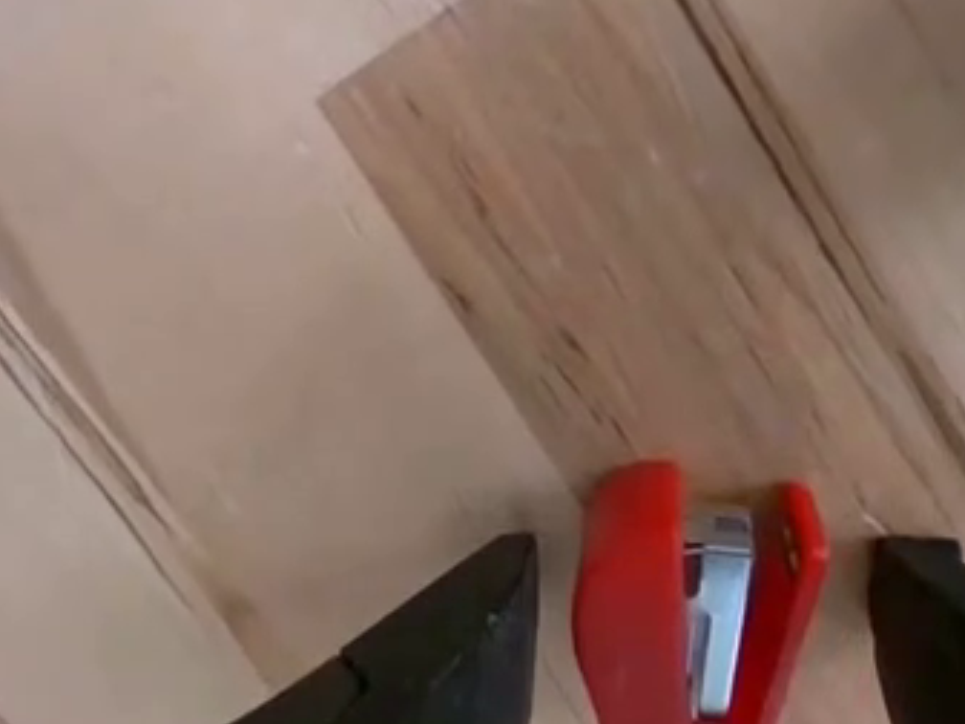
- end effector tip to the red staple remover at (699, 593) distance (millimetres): 10
